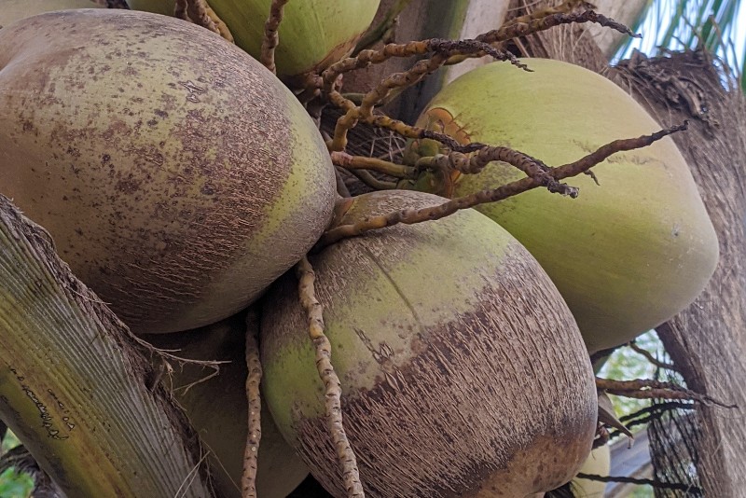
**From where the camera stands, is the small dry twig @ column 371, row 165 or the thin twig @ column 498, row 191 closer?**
The thin twig.

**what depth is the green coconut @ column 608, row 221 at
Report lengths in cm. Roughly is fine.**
75 cm.

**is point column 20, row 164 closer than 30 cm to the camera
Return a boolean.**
False

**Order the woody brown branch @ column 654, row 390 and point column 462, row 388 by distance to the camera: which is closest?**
Point column 462, row 388.

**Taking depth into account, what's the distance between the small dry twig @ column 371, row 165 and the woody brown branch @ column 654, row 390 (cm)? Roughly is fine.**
26 cm.

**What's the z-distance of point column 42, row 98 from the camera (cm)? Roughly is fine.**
61 cm.

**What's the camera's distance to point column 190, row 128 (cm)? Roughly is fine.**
62 cm.

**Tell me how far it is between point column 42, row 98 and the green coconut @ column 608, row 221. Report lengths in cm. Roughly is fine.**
37 cm.

